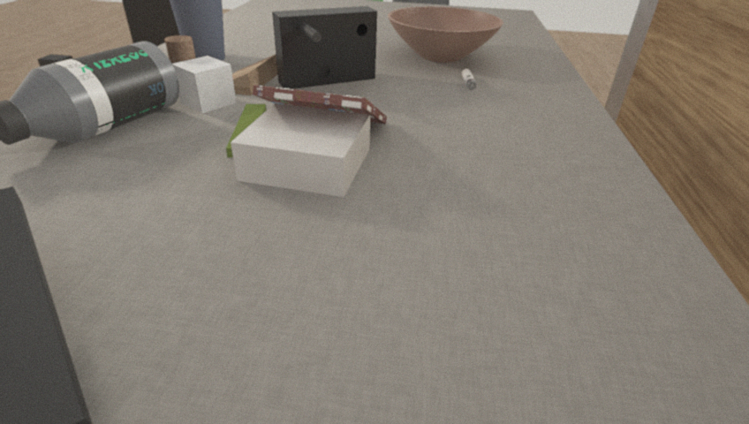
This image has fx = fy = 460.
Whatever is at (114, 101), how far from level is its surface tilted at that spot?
87 deg.
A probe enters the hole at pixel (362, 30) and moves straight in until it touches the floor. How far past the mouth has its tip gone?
0.016 m.
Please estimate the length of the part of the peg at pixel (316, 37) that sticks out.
0.040 m.
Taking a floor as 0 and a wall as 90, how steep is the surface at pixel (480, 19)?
58 deg.
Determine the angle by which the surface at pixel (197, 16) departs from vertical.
5 deg.
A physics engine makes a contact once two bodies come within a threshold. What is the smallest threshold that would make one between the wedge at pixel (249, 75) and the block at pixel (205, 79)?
0.005 m.
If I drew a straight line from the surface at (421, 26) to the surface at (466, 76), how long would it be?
0.166 m.
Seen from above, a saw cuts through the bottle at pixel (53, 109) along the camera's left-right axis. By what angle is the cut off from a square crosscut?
28 deg.
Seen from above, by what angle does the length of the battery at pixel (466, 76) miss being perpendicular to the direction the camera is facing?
89 deg.
